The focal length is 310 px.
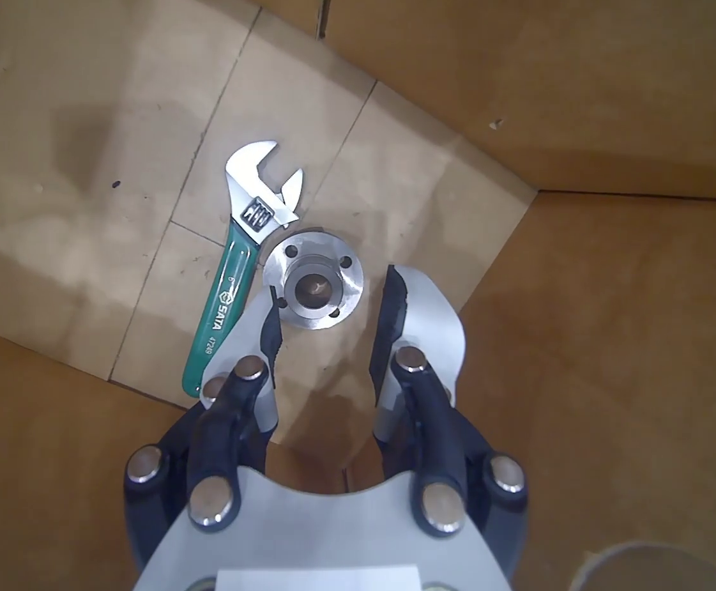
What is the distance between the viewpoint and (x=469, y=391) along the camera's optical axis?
0.160 metres

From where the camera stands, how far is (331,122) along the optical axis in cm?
14.9

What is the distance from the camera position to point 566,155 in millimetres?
120

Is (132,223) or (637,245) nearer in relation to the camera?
(637,245)

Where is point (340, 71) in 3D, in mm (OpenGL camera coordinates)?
(-9, 108, -142)

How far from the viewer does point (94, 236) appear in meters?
0.150

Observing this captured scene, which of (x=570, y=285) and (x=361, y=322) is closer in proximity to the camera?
(x=570, y=285)

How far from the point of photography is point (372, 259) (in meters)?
0.175

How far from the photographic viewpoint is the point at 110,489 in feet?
0.439

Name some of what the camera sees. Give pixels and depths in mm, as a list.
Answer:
- box (62, 158): 134 mm

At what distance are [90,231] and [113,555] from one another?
155 mm

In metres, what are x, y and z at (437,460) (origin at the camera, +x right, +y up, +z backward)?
(0.016, -0.035, -0.064)

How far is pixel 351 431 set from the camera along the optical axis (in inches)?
8.37

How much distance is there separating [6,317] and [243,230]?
0.153m

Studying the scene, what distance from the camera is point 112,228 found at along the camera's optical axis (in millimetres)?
150

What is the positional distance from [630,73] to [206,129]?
16.1 centimetres

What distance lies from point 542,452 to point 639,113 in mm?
112

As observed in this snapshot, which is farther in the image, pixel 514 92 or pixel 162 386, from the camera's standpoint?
pixel 162 386
